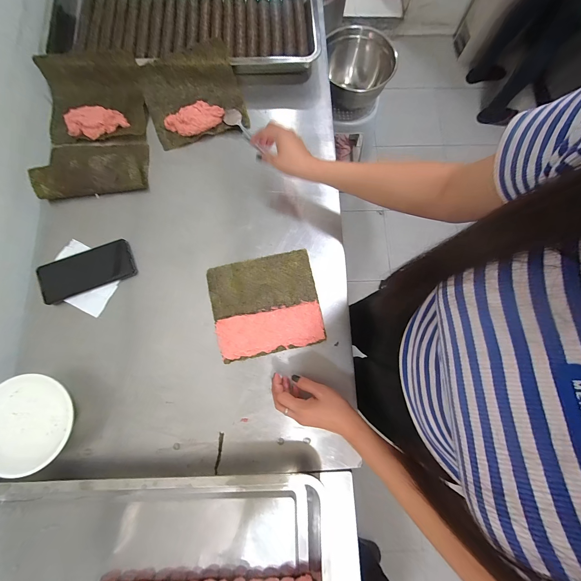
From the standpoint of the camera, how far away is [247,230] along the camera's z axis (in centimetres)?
52.0

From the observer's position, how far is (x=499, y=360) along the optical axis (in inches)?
6.15

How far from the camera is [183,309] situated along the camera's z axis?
488 millimetres

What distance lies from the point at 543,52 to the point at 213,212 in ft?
5.740

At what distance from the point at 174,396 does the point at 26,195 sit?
49.4cm

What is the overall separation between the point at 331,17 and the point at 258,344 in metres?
1.534

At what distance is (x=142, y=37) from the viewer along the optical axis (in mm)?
575

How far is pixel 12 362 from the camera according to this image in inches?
18.16

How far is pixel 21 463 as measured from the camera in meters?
0.392

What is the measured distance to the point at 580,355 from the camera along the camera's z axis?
5.15 inches

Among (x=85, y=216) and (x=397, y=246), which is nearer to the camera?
(x=85, y=216)

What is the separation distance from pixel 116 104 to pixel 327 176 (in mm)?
504

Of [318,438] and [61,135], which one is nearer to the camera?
[318,438]

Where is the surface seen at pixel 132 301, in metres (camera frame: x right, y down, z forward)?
(-0.298, 0.020, 0.486)

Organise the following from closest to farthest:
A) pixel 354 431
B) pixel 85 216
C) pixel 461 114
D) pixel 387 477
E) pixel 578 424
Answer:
pixel 578 424 → pixel 387 477 → pixel 354 431 → pixel 85 216 → pixel 461 114

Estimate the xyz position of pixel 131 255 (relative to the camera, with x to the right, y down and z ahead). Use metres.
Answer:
(-0.308, -0.068, 0.500)

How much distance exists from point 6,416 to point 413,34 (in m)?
2.404

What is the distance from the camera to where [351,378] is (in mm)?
471

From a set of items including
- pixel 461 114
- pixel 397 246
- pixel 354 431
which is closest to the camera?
pixel 354 431

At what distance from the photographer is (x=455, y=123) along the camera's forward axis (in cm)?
146.0

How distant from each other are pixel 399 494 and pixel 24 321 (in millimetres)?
683

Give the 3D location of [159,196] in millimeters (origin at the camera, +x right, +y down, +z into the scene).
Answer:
(-271, -195, 536)

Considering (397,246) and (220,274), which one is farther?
(397,246)
